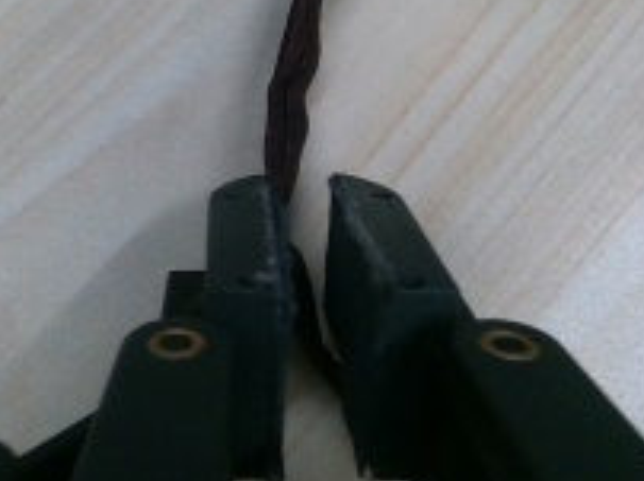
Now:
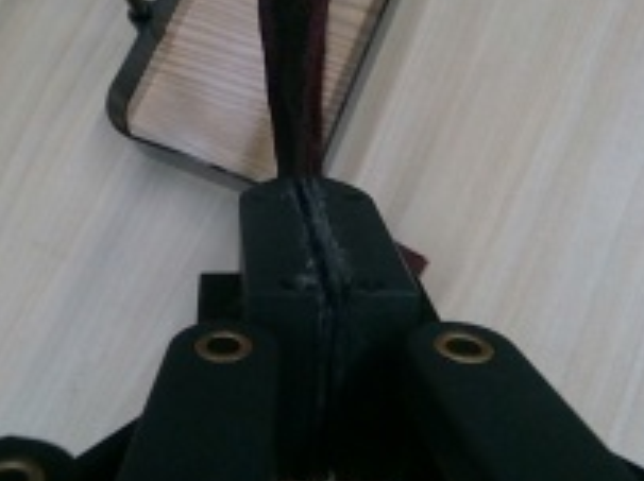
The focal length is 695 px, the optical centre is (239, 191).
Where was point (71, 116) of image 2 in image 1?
out of view
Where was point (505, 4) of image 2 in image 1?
out of view
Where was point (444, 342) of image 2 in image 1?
on the gripper
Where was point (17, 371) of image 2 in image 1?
out of view
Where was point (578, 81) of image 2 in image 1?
out of view
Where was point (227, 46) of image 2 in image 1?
out of view
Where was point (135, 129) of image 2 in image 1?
out of view
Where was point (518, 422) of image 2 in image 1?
on the gripper
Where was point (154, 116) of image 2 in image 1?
out of view
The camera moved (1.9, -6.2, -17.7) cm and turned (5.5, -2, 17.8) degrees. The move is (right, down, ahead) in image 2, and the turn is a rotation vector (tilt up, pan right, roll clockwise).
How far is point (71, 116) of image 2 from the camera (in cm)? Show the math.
Match in image 1: out of view, so can't triangulate
Estimated depth ≈ 33.4 cm
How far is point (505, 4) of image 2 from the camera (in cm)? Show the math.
Match in image 1: out of view, so can't triangulate
Estimated depth ≈ 31.4 cm
